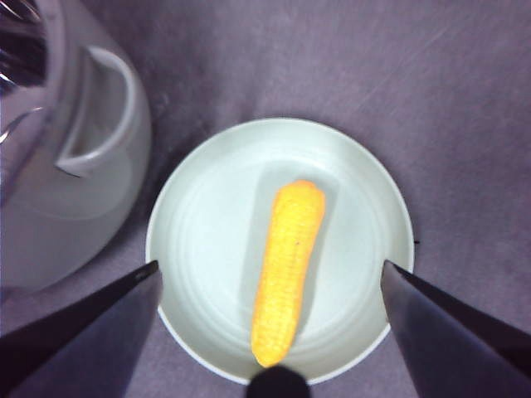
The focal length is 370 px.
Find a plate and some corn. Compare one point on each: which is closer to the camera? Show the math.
Plate: pixel (207, 215), depth ≈ 31.5 cm
Corn: pixel (286, 269), depth ≈ 26.4 cm
Depths: 26.4 < 31.5
Answer: corn
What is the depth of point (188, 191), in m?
0.31
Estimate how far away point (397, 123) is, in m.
0.32
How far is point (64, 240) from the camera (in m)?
0.25
